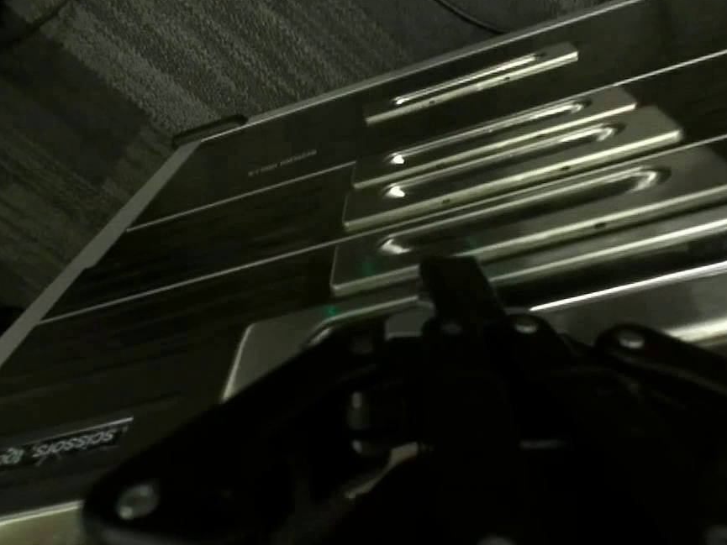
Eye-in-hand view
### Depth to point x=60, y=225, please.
4.6 feet

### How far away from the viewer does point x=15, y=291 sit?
4.9 feet

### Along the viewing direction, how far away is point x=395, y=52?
3.9 feet

